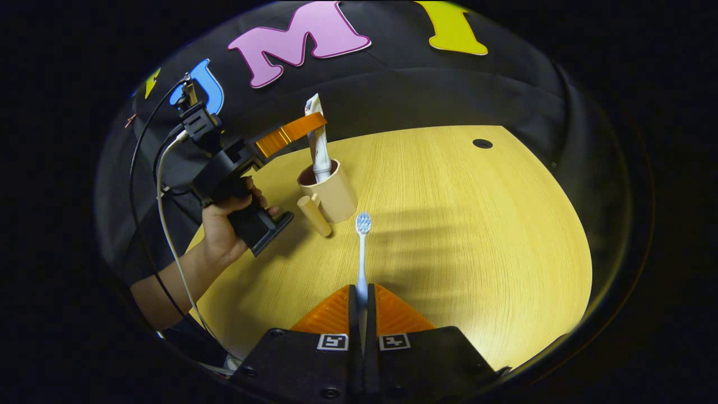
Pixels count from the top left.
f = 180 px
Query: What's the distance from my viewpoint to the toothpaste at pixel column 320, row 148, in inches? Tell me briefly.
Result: Around 9.4 inches.
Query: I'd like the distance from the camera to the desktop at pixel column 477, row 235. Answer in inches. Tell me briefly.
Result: Roughly 8.7 inches from the viewpoint.
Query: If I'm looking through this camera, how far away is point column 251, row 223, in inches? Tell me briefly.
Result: 7.6 inches from the camera.
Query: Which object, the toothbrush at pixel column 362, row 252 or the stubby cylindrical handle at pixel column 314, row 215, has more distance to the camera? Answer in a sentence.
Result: The stubby cylindrical handle is the more distant one.
